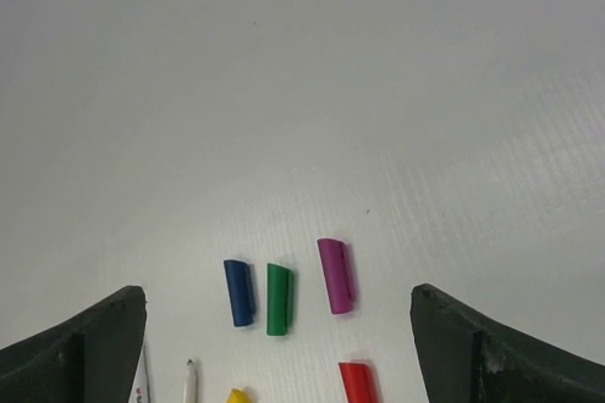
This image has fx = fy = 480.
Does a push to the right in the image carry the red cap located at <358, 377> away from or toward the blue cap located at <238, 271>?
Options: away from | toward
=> away from
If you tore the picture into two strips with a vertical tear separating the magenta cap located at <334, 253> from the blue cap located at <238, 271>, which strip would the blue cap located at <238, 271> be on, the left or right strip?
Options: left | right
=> left
